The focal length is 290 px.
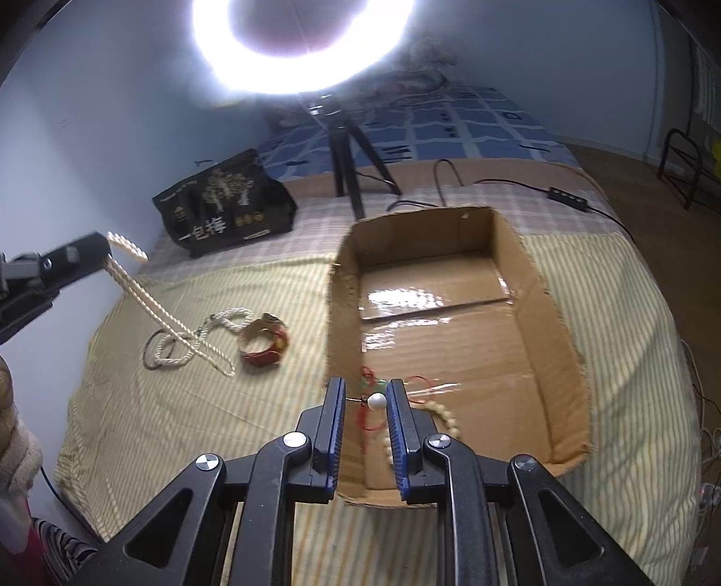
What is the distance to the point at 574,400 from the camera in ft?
0.488

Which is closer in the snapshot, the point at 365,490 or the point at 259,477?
the point at 259,477

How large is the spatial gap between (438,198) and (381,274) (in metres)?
0.184

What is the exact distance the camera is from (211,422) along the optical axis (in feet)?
0.834

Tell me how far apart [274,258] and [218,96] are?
796mm

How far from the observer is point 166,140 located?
57.0 cm

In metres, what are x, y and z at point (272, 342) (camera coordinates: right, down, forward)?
(-0.090, 0.050, 0.281)

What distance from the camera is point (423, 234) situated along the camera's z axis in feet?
1.005

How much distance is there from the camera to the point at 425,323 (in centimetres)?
26.9

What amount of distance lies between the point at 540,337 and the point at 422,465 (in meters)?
0.190

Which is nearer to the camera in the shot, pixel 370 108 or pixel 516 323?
pixel 516 323

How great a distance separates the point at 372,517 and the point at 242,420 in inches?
6.20

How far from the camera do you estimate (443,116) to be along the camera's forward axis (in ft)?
2.459

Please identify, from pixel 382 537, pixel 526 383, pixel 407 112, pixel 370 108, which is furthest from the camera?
pixel 370 108

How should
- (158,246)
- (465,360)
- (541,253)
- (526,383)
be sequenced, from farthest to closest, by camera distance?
(158,246) > (541,253) > (465,360) > (526,383)

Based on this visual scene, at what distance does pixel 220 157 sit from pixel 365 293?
81.9 centimetres

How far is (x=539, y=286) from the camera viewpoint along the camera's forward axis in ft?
0.674

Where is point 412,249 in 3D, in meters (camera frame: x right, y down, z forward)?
(0.059, -0.049, 0.320)

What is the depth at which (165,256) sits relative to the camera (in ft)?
1.742

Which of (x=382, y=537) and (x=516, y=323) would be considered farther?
(x=516, y=323)

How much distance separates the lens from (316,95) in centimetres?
31.1

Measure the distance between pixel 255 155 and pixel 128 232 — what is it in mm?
427

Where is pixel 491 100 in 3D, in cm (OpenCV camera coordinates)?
(51.7, -77.9, 86.6)
